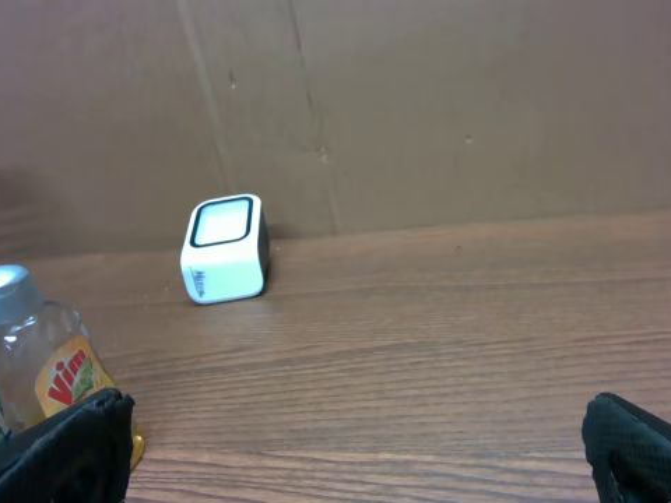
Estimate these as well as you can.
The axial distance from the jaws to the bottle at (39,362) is fourteen centimetres.
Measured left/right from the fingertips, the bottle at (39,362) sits twenty centimetres to the left.
